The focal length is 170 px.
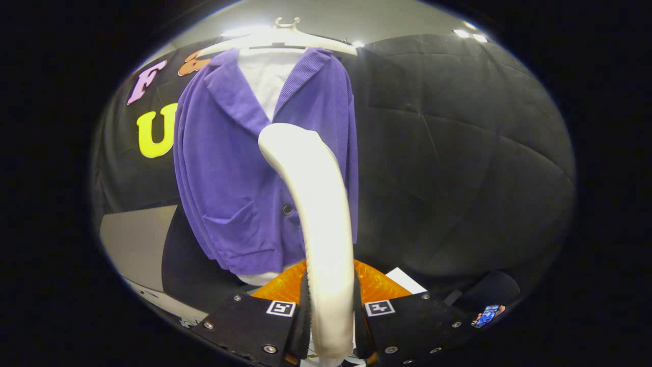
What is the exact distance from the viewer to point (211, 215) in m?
0.273

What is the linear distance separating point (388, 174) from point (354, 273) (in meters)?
0.729

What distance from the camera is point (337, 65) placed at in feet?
0.840

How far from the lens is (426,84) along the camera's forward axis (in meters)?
0.452

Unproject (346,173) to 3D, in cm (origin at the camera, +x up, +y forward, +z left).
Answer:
(4.5, 38.9, -3.6)

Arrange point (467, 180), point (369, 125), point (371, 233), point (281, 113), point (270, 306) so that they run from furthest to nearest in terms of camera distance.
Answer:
point (371, 233)
point (369, 125)
point (467, 180)
point (281, 113)
point (270, 306)

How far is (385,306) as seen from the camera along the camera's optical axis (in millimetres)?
61

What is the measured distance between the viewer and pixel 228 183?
27.2 cm

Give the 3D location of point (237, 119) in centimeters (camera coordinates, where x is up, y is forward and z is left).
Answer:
(12.9, 21.3, 14.9)

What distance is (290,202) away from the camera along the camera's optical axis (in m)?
0.327

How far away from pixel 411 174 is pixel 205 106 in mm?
742

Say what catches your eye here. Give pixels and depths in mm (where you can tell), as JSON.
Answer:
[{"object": "grey panel", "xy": [135, 245]}, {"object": "purple ribbed-knit cardigan", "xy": [228, 179], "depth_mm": 269}, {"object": "white undershirt", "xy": [268, 76], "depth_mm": 225}, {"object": "white plastic hanger", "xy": [285, 33]}, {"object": "glossy white curved garment steamer", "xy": [318, 204], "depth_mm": 109}]

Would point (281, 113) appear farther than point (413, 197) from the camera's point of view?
No

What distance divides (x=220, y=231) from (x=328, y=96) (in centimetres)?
38.7

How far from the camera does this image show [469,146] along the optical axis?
41.1 cm

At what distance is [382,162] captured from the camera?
0.782 meters

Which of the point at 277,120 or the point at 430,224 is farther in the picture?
the point at 430,224
